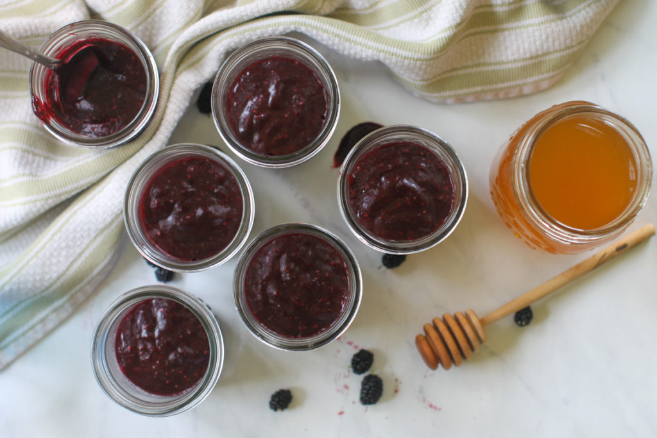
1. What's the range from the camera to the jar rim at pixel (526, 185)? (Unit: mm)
336
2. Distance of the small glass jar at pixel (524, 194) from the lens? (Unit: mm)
338
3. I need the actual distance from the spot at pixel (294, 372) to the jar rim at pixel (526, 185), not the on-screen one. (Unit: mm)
175
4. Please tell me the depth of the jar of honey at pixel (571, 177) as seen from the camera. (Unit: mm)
353
